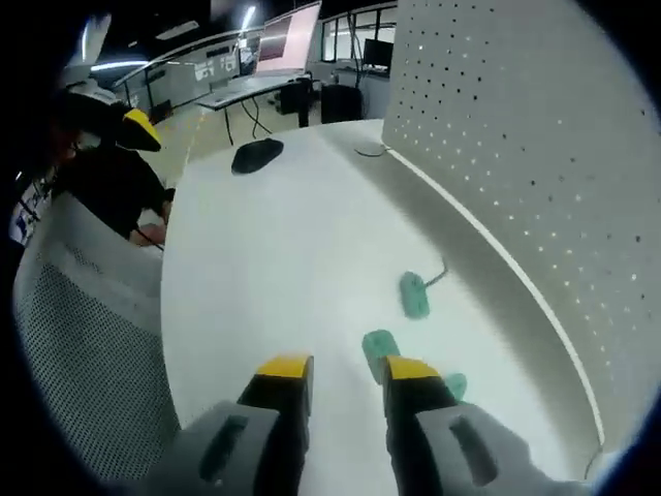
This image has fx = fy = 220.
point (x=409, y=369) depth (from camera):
0.086 m
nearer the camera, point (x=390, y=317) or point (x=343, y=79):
point (x=390, y=317)
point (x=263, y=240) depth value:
0.223 m
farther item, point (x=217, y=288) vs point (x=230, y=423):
point (x=217, y=288)
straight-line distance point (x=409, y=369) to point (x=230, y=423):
0.076 m
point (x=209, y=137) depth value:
2.360 m
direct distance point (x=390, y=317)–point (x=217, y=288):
0.162 m
